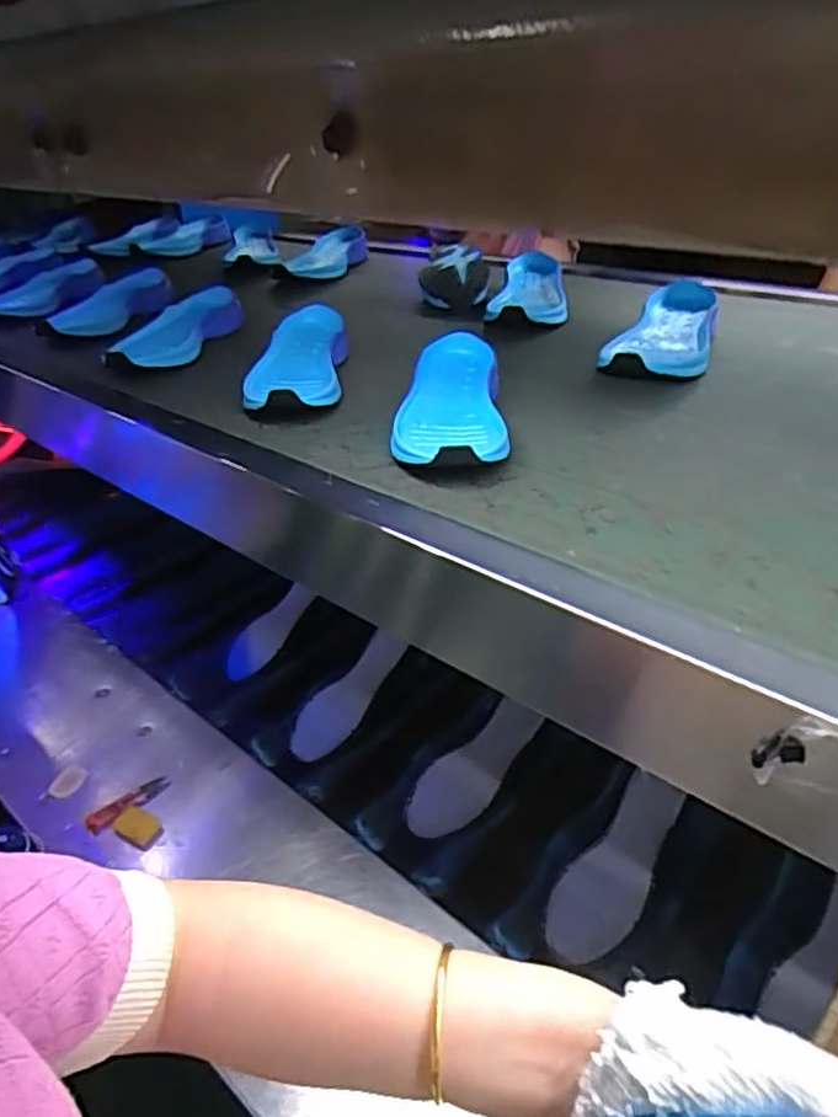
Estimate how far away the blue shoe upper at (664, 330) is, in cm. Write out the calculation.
Edge pixels: (598, 352), (711, 352)
Physical span ≈ 12.3 cm
Span in the image = 711 - 598 = 113 px
Focal length ≈ 730 px
Distance = focal length · physical span / span in the image = 730 · 12.3 / 113 = 79.5 cm
